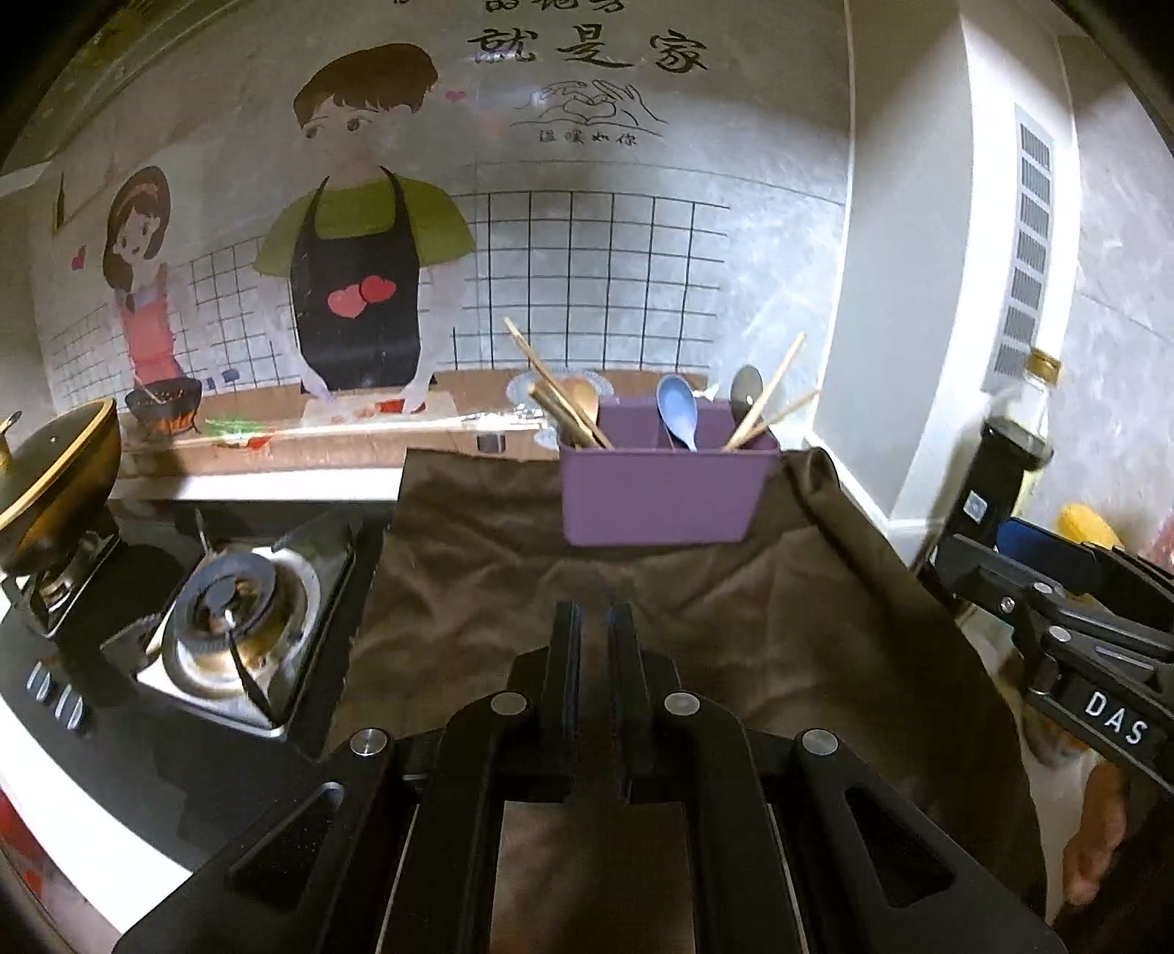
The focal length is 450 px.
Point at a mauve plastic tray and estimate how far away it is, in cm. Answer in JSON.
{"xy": [650, 492], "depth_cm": 37.7}
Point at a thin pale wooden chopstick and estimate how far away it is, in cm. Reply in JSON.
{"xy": [776, 379], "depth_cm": 39.9}
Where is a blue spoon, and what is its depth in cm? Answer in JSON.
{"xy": [674, 395], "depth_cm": 39.7}
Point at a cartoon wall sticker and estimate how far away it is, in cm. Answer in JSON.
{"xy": [356, 243], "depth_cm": 37.9}
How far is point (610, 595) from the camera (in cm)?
35.9
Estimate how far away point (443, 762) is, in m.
0.061
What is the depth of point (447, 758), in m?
0.062
